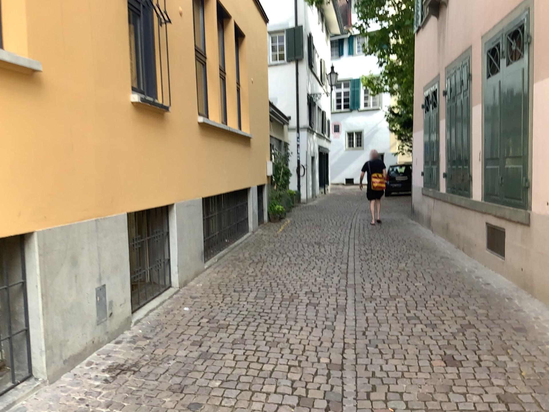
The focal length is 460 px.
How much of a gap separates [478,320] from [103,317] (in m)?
3.25

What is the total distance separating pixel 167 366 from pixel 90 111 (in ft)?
6.62

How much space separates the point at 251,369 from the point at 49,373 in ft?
4.47

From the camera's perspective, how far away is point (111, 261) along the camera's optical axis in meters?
3.83

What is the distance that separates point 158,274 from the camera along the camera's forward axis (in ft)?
16.1

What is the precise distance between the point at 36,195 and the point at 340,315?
2.88 meters

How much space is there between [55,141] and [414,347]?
3065 mm

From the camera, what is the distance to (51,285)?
3.12 metres

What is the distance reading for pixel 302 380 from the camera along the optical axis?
313 centimetres

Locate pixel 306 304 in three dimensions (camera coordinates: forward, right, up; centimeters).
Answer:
(478, 38, -103)

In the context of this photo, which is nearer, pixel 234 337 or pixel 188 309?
pixel 234 337

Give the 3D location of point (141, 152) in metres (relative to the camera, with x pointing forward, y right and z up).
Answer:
(4.44, -1.24, 0.52)

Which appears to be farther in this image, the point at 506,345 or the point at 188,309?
the point at 188,309

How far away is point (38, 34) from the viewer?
9.89 ft

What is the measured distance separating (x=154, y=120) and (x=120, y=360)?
2.42 meters

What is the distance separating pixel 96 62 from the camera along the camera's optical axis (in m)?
3.64

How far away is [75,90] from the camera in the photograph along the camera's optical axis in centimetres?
336

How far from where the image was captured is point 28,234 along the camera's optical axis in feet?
9.60

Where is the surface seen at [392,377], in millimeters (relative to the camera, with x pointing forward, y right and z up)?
(3137, 839, -1174)

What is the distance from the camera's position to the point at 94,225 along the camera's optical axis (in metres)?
3.59
